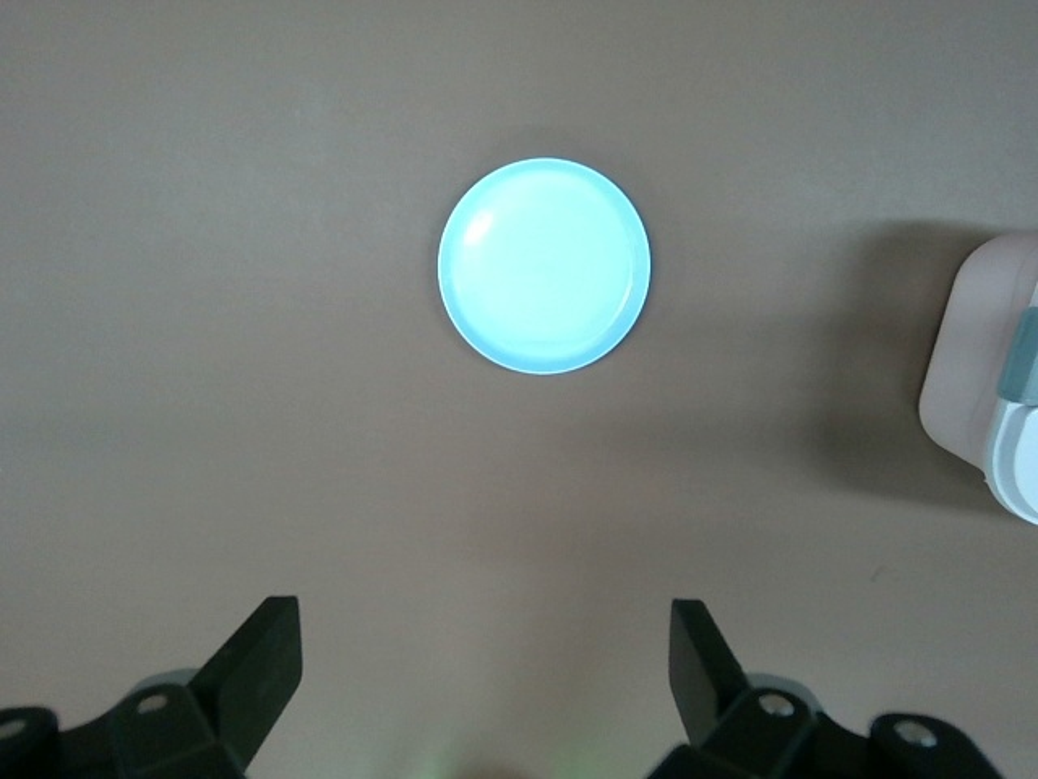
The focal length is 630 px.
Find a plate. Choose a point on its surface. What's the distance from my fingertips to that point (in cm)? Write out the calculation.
Where the fingertips would meet: pixel (484, 634), depth ≈ 16.4 cm
Plate: pixel (545, 242), depth ≈ 55.2 cm
Ahead = object depth - fingertip depth = 55.2 - 16.4 = 38.8 cm
Right of the fingertips ≈ 2.9 cm
Down from the fingertips ≈ -19.7 cm
Straight-line distance = √(ahead² + right² + down²) = √(38.8² + 2.9² + (-19.7)²) = 43.6 cm
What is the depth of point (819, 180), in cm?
54.2
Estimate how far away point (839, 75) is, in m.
0.524
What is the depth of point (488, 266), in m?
0.557
